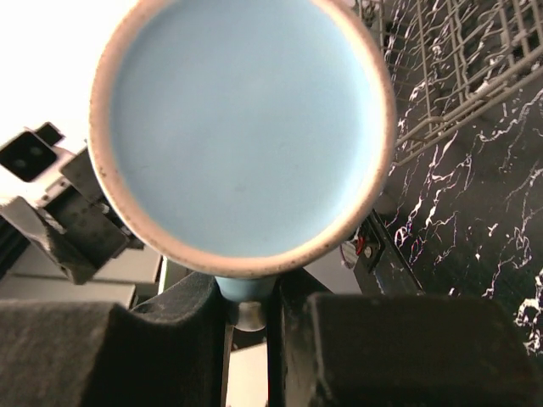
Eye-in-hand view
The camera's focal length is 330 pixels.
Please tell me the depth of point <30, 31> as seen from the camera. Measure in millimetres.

About 685 mm.

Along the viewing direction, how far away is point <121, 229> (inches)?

About 13 in.

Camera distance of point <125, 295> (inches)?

It's about 120 in away.

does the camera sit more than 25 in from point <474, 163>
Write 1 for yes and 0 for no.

0

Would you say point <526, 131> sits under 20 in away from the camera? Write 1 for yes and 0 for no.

1

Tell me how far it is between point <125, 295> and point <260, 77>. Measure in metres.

That's roughly 3.38 m.

